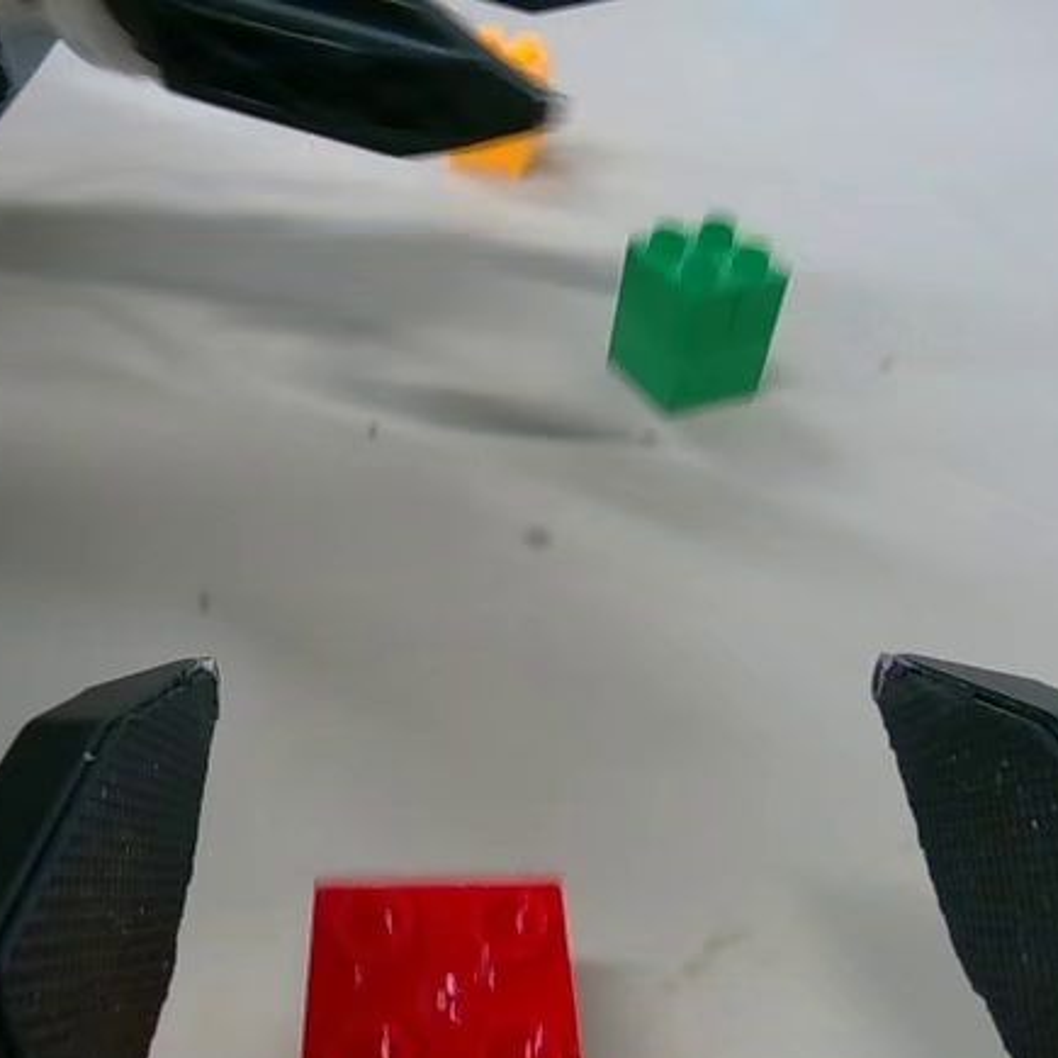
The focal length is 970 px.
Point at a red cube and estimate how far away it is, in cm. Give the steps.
Location: (448, 1049)
Edges: (305, 1022), (580, 1022)
Span in pixels = 580 − 305 = 275 px
Physical span ≈ 3.1 cm
Distance from the camera = focal length × physical span / span in pixels = 970 × 3.1 / 275 = 10.9 cm
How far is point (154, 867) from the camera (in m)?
0.082
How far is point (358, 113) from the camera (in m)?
0.185
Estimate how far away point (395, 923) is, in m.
0.116
